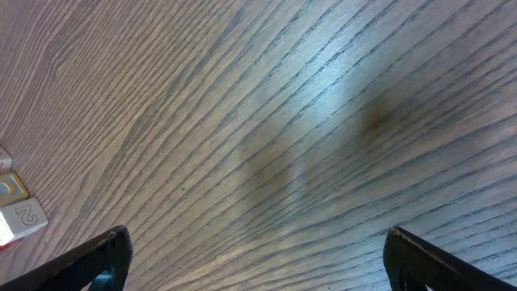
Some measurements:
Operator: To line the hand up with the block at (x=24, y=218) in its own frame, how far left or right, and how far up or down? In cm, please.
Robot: 22.4 cm left, 9.8 cm down
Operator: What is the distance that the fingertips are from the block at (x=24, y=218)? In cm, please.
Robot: 27.4 cm
